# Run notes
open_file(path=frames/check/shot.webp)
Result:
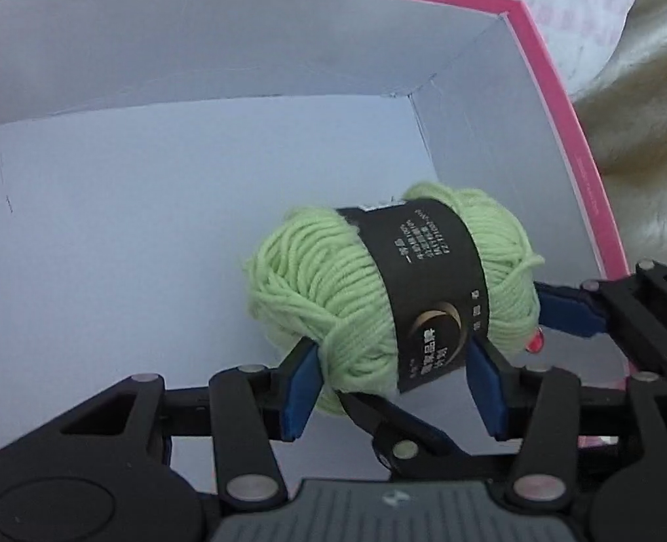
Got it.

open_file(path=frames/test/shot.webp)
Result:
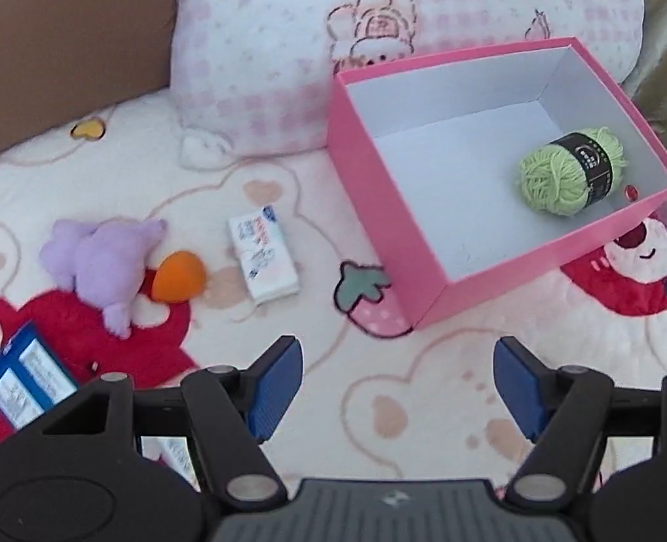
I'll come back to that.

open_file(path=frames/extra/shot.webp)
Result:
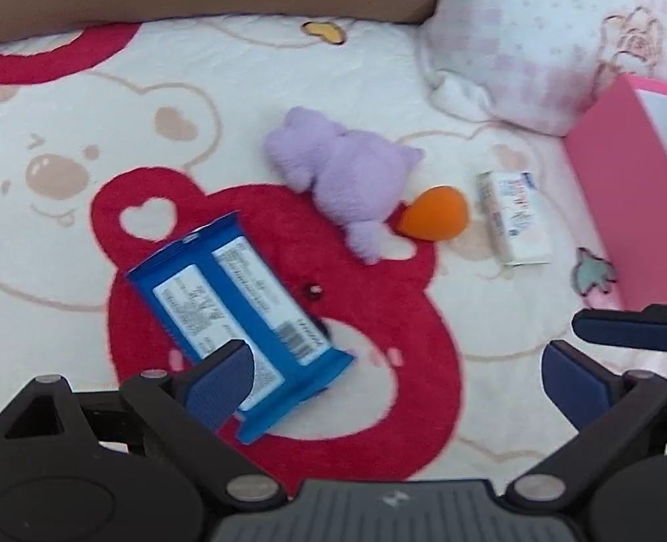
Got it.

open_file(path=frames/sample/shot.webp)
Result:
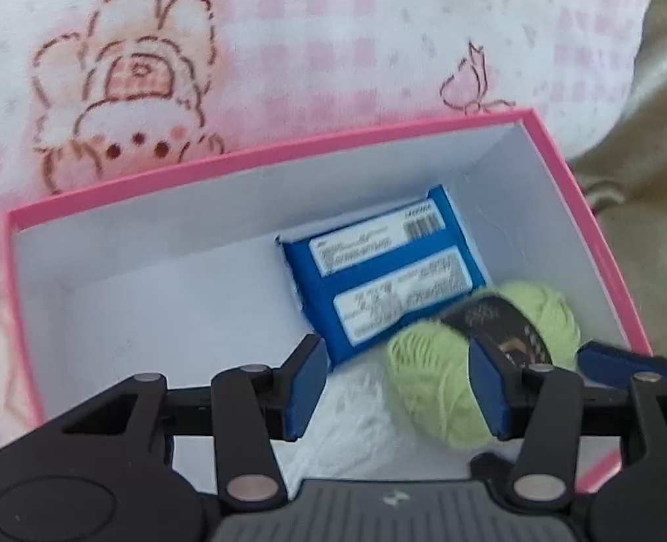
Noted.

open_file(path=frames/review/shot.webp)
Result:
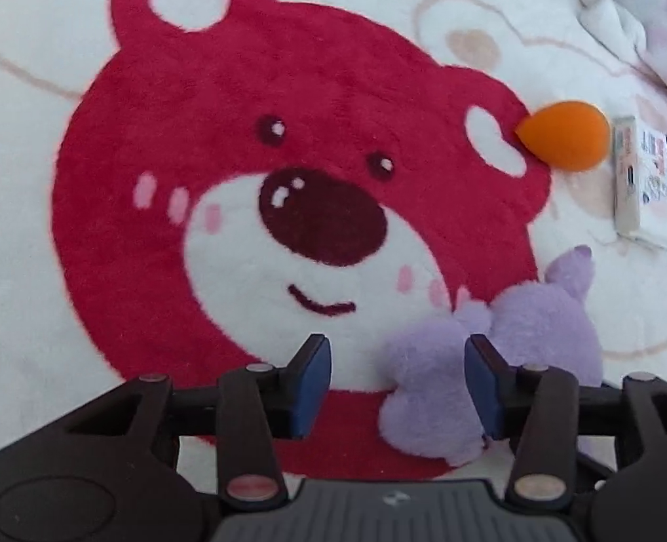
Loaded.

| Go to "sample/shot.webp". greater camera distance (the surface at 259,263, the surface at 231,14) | the surface at 259,263 |
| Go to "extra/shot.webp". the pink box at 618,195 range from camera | 15 in |
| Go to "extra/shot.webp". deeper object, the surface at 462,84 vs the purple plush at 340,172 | the surface at 462,84 |
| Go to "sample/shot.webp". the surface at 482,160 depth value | 12 in |
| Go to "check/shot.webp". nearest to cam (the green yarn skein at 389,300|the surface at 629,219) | the green yarn skein at 389,300 |
